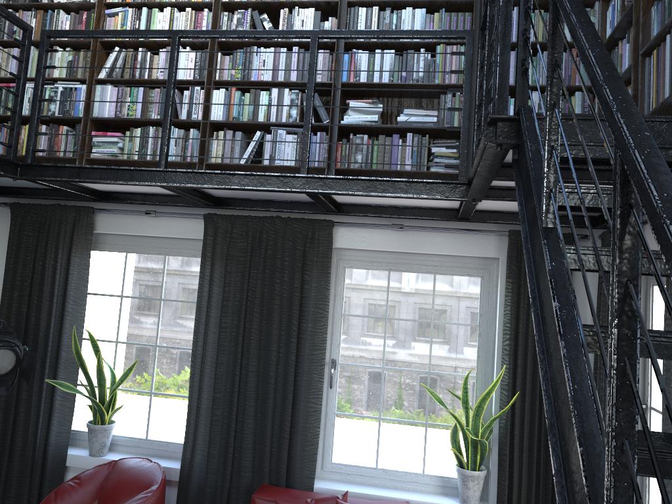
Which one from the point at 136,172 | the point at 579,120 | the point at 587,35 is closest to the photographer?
the point at 587,35

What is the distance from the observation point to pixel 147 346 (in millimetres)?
4342

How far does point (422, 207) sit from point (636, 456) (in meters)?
3.19

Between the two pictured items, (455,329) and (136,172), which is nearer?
(136,172)

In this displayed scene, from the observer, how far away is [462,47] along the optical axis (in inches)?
149

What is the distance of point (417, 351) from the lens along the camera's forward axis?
4029 mm

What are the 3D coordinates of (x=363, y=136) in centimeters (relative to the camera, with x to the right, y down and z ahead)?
(18, -61, 383)

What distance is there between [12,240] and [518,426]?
3812 mm

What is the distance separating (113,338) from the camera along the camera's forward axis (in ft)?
14.4

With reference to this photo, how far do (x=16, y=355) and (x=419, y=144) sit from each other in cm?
284

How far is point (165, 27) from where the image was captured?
4153 millimetres

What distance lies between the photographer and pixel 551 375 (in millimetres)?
1205

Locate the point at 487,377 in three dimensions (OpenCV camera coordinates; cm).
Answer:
(102, 100, 392)

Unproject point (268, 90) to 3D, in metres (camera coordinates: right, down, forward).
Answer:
(-0.48, -0.98, 4.13)

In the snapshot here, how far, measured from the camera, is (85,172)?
11.2 feet

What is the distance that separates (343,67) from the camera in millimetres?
3904

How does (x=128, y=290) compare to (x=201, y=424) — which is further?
(x=128, y=290)

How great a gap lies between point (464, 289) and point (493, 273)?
0.23m

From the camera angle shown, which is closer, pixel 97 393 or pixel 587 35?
pixel 587 35

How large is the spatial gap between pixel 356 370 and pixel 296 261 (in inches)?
34.8

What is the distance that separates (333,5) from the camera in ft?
13.1

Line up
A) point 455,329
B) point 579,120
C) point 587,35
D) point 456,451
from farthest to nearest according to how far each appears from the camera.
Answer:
1. point 455,329
2. point 456,451
3. point 579,120
4. point 587,35

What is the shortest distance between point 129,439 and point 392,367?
6.57 ft
